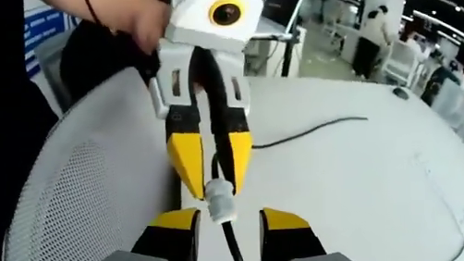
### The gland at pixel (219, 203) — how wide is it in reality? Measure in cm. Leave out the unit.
1.8

